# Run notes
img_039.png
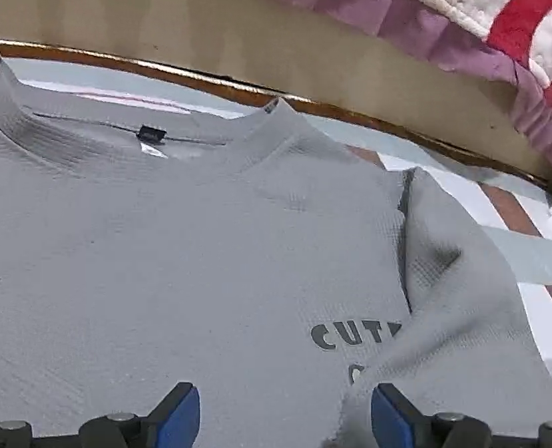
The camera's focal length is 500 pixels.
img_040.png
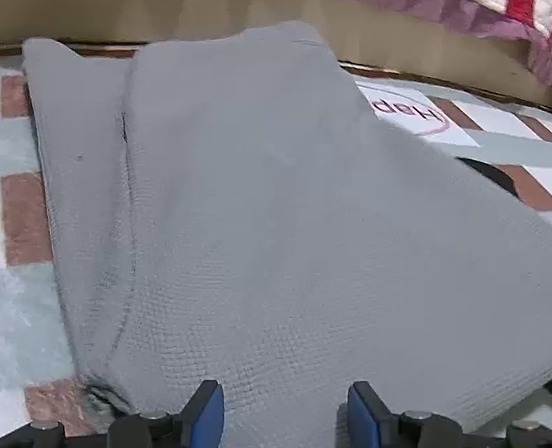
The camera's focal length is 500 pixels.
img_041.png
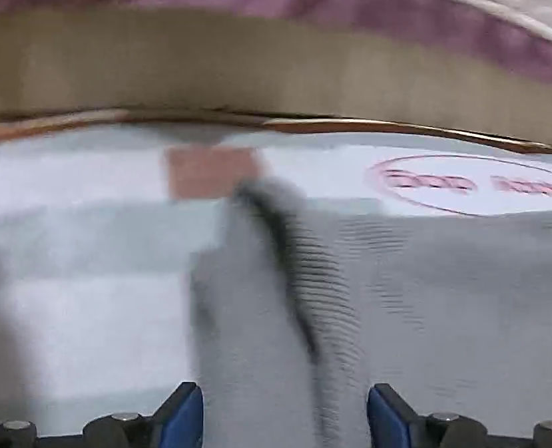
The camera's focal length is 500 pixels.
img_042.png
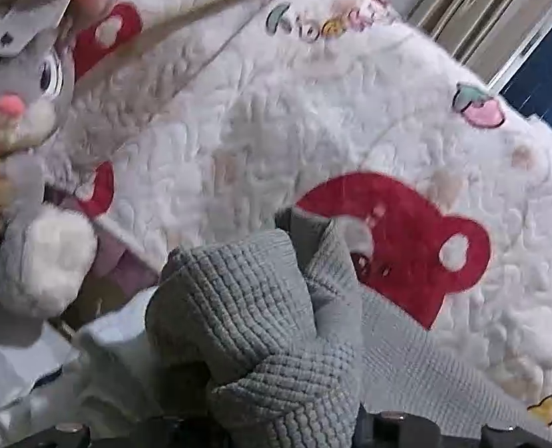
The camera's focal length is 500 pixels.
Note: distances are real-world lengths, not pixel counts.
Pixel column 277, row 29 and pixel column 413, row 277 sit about 0.331 m from each other.
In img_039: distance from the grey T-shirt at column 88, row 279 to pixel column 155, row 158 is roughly 0.090 m
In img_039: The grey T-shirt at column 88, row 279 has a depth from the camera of 0.187 m.
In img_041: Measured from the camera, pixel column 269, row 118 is 0.403 m away.
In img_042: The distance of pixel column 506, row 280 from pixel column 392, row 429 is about 0.345 m.
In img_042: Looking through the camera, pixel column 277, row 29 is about 0.553 m away.
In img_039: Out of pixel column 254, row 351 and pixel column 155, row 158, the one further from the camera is pixel column 155, row 158.
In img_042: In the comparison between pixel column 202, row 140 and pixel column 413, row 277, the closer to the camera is pixel column 413, row 277.
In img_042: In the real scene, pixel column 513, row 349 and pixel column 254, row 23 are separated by 0.451 m, point to point.
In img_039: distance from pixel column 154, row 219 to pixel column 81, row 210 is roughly 0.035 m
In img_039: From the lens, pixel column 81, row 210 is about 0.209 m away.
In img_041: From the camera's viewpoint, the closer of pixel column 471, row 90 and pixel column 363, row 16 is pixel column 363, row 16.
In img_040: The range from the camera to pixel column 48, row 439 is 0.082 m.
